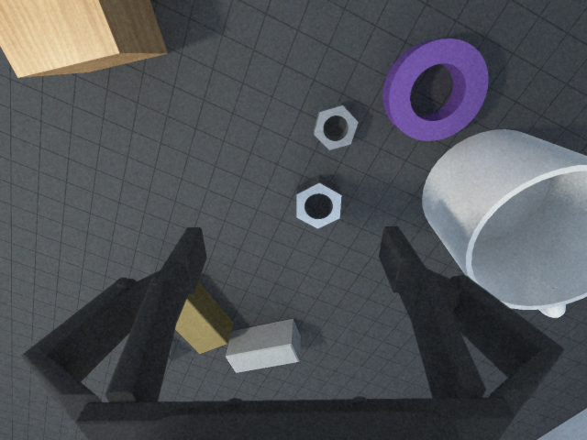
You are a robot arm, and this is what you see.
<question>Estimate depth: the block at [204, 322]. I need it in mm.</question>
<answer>273</answer>
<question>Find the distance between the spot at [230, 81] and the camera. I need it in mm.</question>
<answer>205</answer>
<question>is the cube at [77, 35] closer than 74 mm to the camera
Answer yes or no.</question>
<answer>no</answer>
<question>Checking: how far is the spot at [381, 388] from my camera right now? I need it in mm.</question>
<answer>346</answer>
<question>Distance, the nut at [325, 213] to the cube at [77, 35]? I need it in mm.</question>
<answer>175</answer>
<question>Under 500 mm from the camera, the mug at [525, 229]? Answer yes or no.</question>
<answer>yes</answer>
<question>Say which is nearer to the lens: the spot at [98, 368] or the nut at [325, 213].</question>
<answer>nut at [325, 213]</answer>
